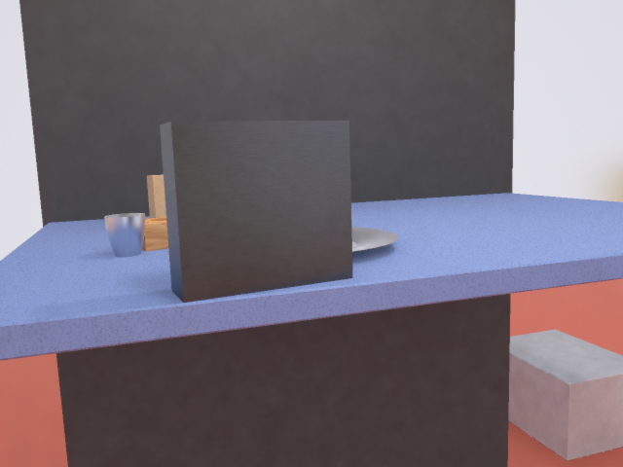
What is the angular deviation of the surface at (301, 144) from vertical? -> 0°
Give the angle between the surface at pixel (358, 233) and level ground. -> 12°
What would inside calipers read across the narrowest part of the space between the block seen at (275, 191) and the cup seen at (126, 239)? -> 21 cm
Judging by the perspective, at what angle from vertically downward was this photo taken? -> 82°
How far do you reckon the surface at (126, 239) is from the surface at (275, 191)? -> 29 cm
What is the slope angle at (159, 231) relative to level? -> 90°
